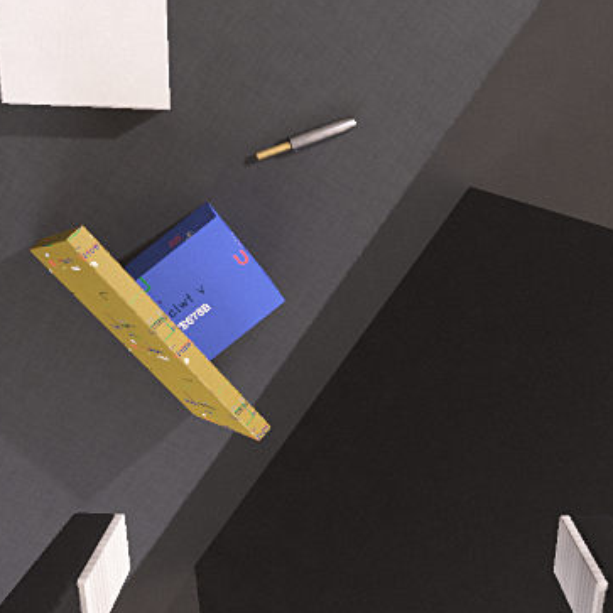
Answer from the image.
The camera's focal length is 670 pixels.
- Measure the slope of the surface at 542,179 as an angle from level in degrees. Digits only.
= 0
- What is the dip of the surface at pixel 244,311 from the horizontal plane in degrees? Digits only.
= 0
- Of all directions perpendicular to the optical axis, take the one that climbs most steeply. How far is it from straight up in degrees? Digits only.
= 68
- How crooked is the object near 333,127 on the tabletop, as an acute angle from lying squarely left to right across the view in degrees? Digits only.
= 18
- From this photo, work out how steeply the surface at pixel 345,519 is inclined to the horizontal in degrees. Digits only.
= 90
